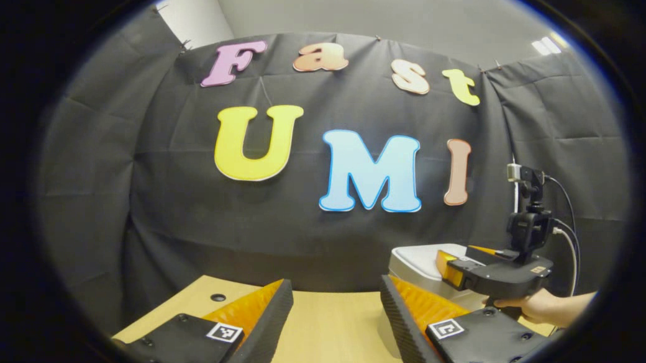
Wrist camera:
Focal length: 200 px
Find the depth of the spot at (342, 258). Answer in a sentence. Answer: The spot at (342, 258) lies at roughly 701 mm from the camera.
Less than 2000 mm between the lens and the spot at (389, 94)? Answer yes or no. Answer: yes
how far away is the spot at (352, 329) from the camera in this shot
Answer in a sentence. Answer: Looking through the camera, the spot at (352, 329) is about 410 mm away.
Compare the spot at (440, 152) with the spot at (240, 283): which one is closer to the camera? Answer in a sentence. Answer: Weighing the spot at (440, 152) against the spot at (240, 283) for camera distance, the nearer is the spot at (240, 283).
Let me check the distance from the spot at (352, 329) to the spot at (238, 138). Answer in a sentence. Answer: A string stretched from the spot at (352, 329) to the spot at (238, 138) would measure 846 mm.
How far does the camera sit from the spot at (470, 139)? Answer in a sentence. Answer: In camera coordinates, the spot at (470, 139) has a depth of 806 mm.
